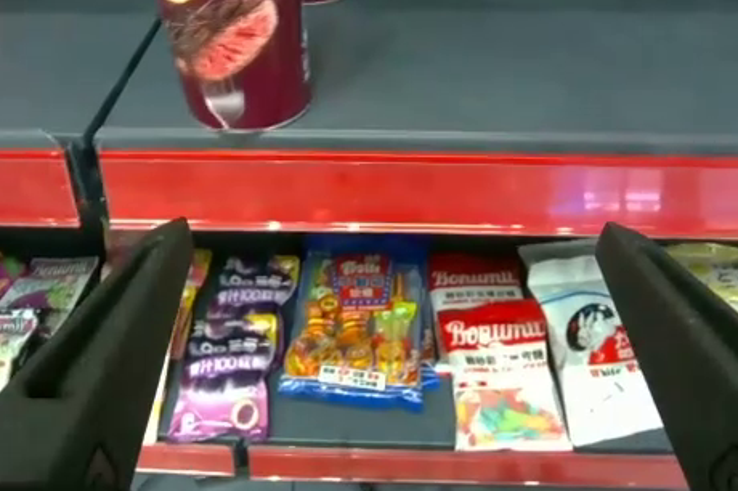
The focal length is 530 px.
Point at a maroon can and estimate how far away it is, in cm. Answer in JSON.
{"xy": [228, 4], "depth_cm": 21.3}
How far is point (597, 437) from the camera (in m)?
0.571
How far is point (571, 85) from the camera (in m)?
0.278
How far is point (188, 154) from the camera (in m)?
0.256
